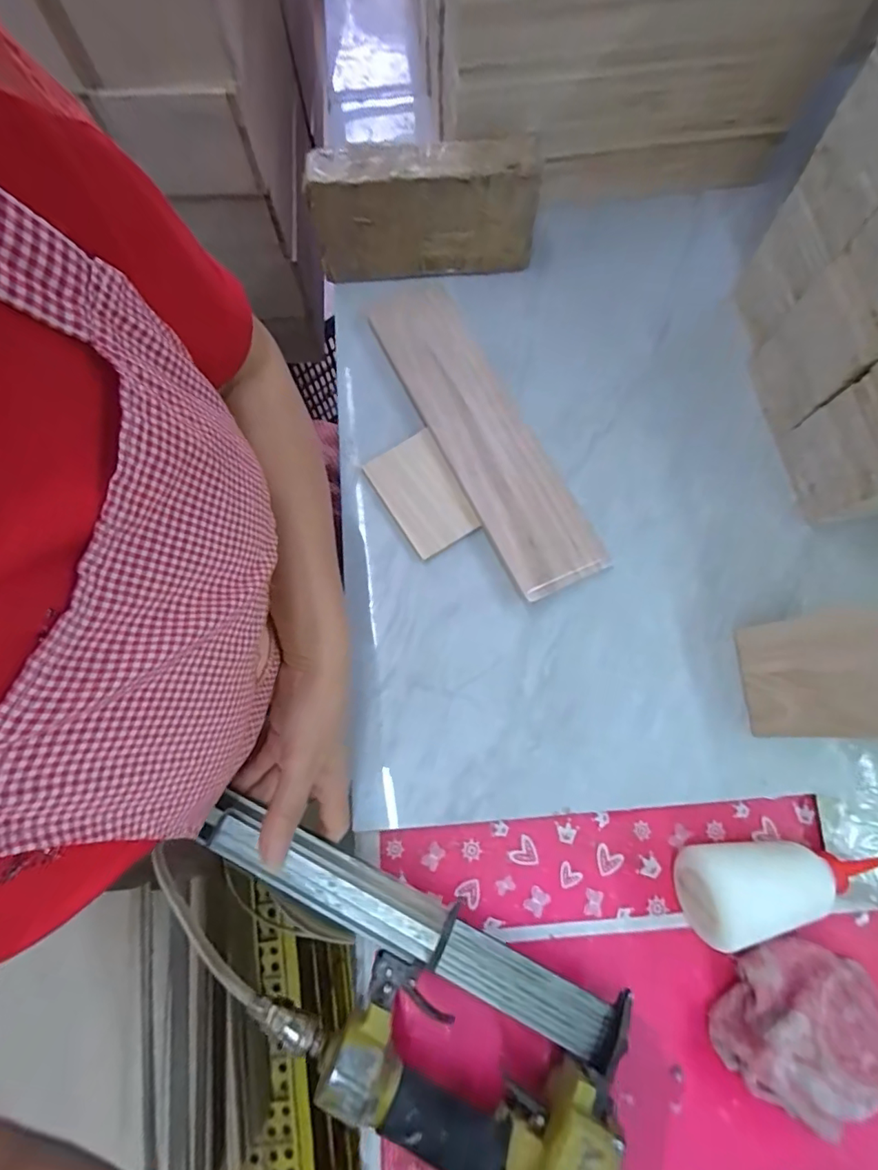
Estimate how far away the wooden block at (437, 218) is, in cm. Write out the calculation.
Endpoints: (310, 215), (539, 200)
Physical size ≈ 22.1 cm
Size in pixels = √((539 − 310)² + (215 − 200)²) = 229 px
Focal length ≈ 510 px
Distance = focal length × physical size ÷ size in pixels = 510 × 22.1 ÷ 229 = 49.2 cm
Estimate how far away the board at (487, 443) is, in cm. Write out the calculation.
Endpoints: (397, 292), (572, 582)
Physical size ≈ 32.0 cm
Size in pixels = √((572 − 397)² + (582 − 292)²) = 339 px
Distance = focal length × physical size ÷ size in pixels = 510 × 32.0 ÷ 339 = 48.1 cm
